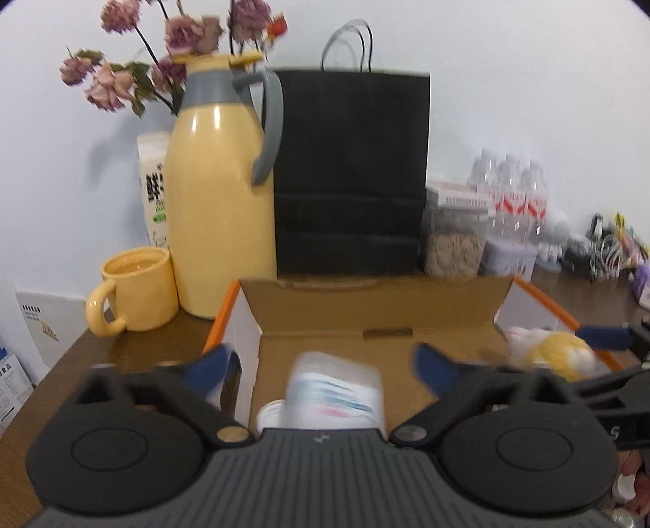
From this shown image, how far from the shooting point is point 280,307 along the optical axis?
312 millimetres

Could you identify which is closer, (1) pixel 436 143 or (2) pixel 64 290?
(1) pixel 436 143

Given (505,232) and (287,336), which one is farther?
(505,232)

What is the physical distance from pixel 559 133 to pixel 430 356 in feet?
2.329

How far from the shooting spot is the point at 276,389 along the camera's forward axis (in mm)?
255

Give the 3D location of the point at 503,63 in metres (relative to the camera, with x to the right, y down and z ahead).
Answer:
(0.378, -0.434, 0.435)

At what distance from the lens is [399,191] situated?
0.443m

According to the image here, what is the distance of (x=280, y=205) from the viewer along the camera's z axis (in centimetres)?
45.8

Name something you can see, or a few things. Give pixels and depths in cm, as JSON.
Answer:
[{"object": "open cardboard box", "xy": [378, 309], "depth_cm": 32.3}]

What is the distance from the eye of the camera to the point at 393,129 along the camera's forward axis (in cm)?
40.7

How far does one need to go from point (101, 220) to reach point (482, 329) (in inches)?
30.93

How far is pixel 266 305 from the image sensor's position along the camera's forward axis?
31.0 cm

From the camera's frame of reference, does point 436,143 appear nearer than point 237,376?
No

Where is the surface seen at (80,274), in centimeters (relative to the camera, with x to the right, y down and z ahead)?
(-65.5, 0.8, 62.7)

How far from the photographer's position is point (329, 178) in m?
0.445

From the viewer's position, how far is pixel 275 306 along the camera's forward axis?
1.021 ft

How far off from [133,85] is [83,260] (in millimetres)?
525

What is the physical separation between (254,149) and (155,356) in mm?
250
